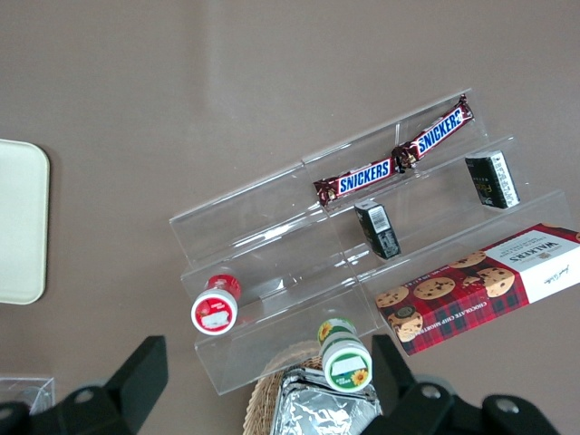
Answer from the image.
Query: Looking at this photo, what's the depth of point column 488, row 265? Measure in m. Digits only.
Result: 0.400
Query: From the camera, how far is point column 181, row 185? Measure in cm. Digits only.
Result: 56.9
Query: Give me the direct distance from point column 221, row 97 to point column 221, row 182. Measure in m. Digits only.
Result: 0.131
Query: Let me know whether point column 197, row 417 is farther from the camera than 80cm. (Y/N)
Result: N
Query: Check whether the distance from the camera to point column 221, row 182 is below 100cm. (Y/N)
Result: Y
